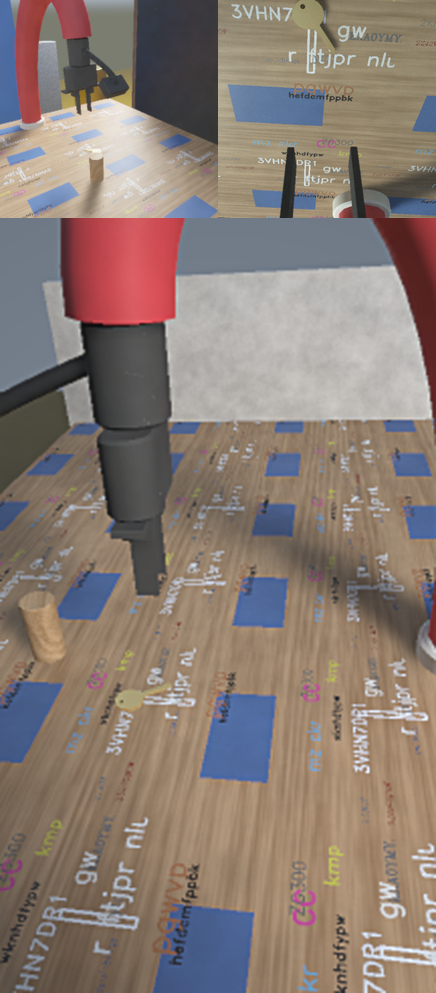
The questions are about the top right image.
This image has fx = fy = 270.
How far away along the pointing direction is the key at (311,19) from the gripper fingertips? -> 4.6 inches
